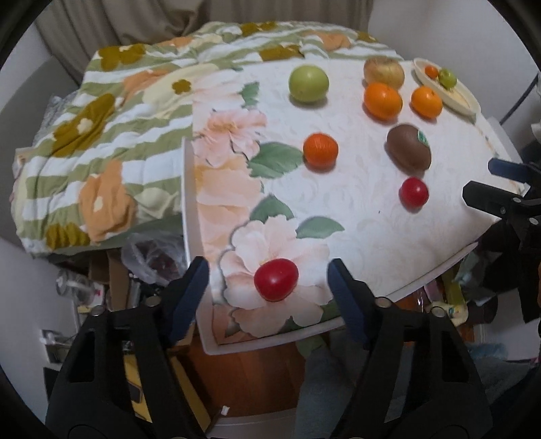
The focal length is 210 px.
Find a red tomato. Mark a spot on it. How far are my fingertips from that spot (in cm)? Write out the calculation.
Where the fingertips would meet: at (268, 261), depth ≈ 13.1 cm
Red tomato: at (276, 279), depth ≈ 14.3 cm
Ahead = object depth − fingertip depth = 14.3 − 13.1 = 1.2 cm
Right of the fingertips ≈ 0.5 cm
Down from the fingertips ≈ 1.7 cm
Total distance = √(ahead² + right² + down²) = √(1.2² + 0.5² + 1.7²) = 2.1 cm
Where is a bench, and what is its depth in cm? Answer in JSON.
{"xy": [372, 216], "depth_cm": 18.4}
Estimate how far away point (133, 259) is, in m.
0.519
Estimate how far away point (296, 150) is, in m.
0.219
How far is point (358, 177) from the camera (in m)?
0.203
